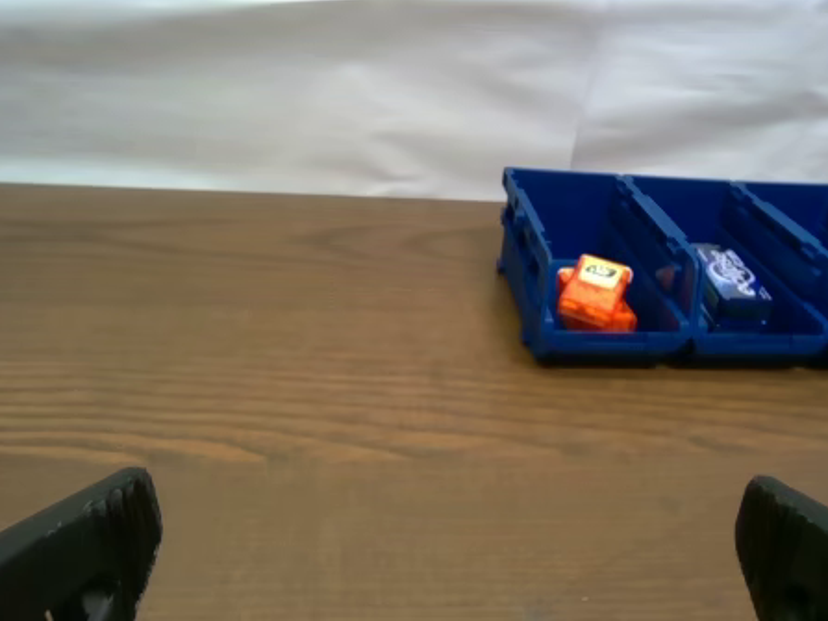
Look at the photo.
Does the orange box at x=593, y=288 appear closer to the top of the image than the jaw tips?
Yes.

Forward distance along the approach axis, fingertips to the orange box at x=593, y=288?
About 297 millimetres.

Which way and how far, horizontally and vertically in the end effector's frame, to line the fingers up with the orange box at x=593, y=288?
The gripper should go 87 millimetres to the right and 106 millimetres down.

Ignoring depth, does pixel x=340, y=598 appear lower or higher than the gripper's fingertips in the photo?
Pixel x=340, y=598 is lower in the photo.

